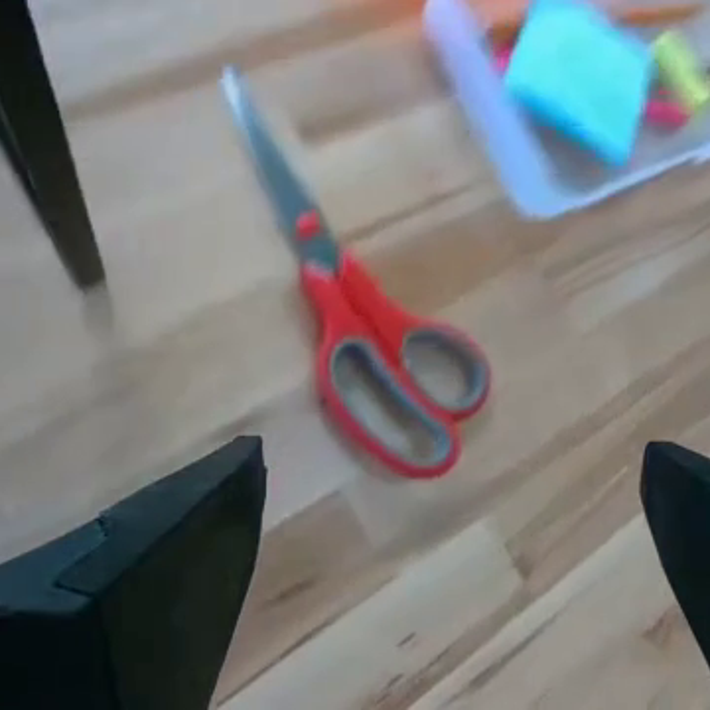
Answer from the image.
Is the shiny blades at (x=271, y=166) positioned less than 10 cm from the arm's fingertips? no
